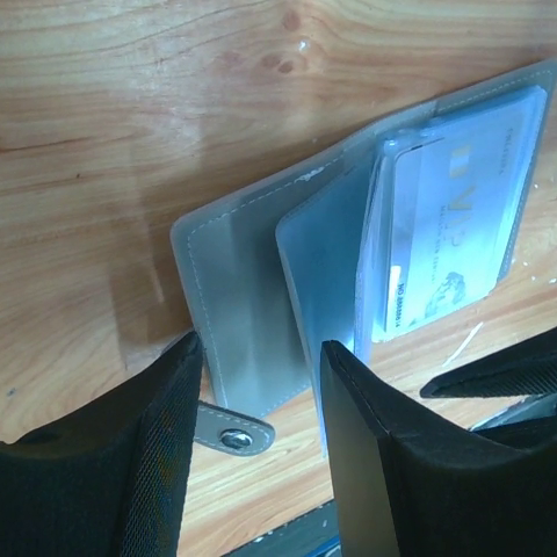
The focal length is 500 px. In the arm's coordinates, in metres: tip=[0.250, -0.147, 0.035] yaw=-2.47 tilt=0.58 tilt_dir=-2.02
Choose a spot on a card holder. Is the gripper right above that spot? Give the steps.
Card holder: pixel (281, 248)
Where the gripper would land: (229, 306)
Offset right in the image: about 0.015 m
Offset up in the image: about 0.021 m
Image right, in the arm's axes = (cos(yaw), sin(yaw)) = (cos(-2.47), sin(-2.47)) = (-0.783, -0.622)
Image up, in the arm's axes = (-sin(yaw), cos(yaw)) = (0.622, -0.783)
Move = offset right * image right + offset up * image up = 0.015 * (-0.783, -0.622) + 0.021 * (0.622, -0.783) = (0.001, -0.026) m
Target = tip + move = (0.250, -0.147) + (0.001, -0.026) = (0.251, -0.173) m
Length of the move = sqrt(0.001^2 + (-0.026)^2) = 0.026 m
Lined up (within 0.02 m)? 0.026 >= 0.02, so no
